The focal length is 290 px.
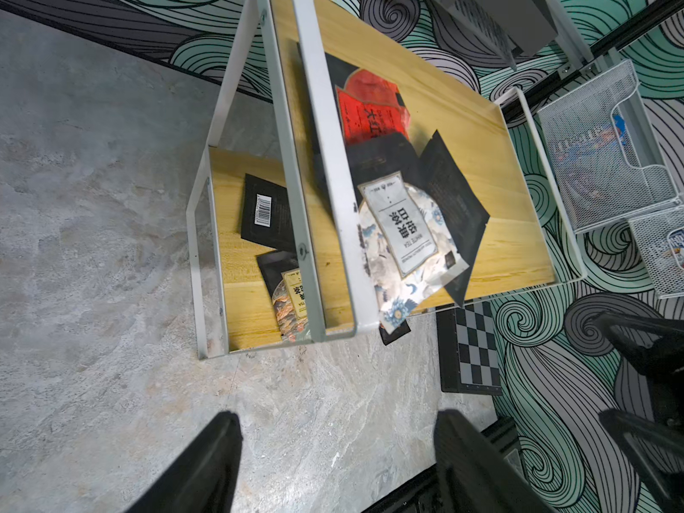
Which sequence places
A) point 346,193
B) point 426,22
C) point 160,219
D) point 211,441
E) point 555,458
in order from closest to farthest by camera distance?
point 211,441 → point 346,193 → point 160,219 → point 426,22 → point 555,458

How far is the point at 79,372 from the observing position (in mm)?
313

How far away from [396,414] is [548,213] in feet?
1.94

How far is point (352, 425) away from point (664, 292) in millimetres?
595

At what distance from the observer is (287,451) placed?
41.3cm

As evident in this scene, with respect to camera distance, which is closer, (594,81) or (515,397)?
(594,81)

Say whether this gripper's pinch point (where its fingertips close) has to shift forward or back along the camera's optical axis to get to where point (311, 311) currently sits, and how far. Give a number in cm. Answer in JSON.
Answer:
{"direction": "forward", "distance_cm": 3.4}

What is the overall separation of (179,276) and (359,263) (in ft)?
1.21

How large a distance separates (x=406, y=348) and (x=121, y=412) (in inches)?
18.88

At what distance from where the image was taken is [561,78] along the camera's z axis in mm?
686

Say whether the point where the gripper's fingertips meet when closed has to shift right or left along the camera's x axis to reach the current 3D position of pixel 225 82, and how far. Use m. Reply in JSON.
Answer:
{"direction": "left", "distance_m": 0.095}

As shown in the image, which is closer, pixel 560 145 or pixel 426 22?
pixel 426 22

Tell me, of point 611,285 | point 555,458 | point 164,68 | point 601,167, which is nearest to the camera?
point 164,68

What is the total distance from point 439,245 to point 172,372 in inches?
14.31

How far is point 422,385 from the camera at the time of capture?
0.60 meters

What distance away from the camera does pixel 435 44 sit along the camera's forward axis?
577 mm

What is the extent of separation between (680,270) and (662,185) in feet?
0.47

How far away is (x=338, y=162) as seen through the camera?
0.393ft

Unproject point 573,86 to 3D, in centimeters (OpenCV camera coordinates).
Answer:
(53.2, -36.4, 67.3)

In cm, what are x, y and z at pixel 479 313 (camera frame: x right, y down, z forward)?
(35.1, 13.7, 73.6)

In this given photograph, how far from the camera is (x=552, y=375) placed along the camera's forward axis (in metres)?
0.71

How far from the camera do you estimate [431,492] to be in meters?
0.53

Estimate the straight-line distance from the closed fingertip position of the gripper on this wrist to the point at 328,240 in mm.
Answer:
74

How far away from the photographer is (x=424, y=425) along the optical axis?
1.892 ft

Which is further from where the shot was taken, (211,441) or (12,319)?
(12,319)

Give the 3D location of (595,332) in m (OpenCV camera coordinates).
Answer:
(0.569, 0.160, 0.649)

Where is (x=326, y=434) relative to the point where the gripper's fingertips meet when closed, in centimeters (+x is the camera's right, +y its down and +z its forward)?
(-2.3, 21.4, 36.0)
